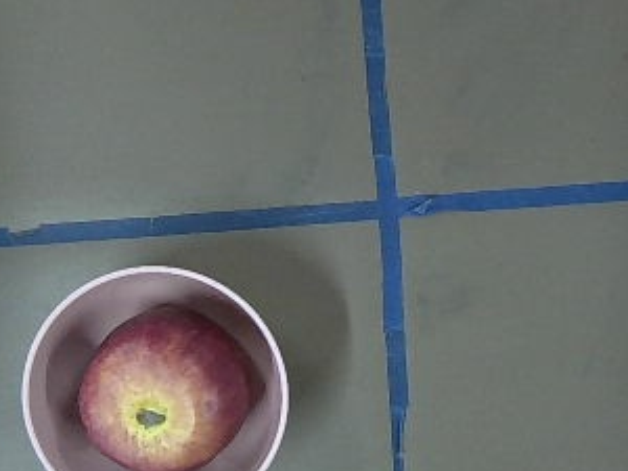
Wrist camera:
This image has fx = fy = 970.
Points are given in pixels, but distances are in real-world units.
**Question:** Distance, the point at <17, 189> to the point at <40, 118>?
**Answer:** 38mm

**Question:** How far is the point at <467, 166> from where the picture was taken?
**Answer:** 482mm

**Question:** Say the depth of the point at <486, 402>.
**Answer:** 492mm

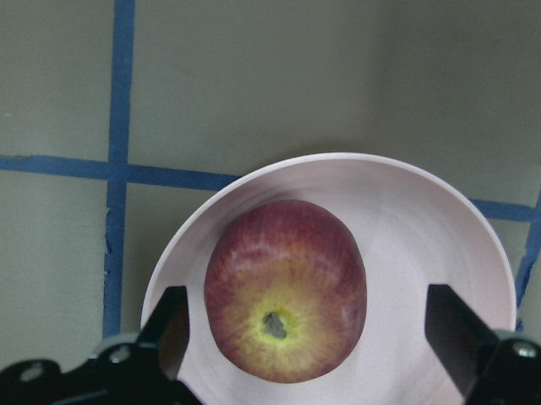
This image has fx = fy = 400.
**Question:** Distance, the point at <330, 268> to the point at <51, 273>?
**Answer:** 161mm

**Question:** How far is the point at <158, 369> from where the picture was taken?
**Answer:** 106mm

**Question:** Say the depth of the point at <330, 268>.
**Answer:** 153mm

